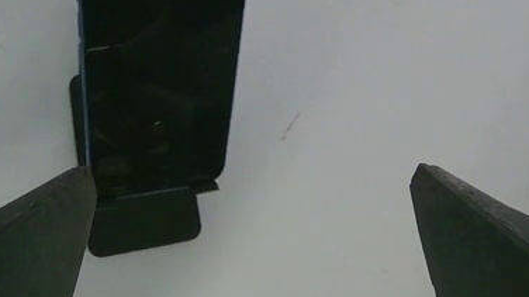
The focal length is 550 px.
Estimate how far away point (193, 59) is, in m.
0.26
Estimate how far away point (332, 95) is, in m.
0.41
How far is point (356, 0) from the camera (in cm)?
44.5
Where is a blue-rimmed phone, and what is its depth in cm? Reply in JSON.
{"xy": [163, 48], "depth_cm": 24.8}
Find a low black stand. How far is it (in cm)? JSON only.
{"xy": [142, 220], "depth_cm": 34.2}
